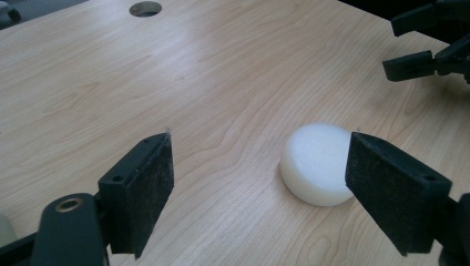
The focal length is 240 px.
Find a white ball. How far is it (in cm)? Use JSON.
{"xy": [314, 159], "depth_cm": 17.6}
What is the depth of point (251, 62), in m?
0.30
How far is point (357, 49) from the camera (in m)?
0.32
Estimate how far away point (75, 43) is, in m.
0.31
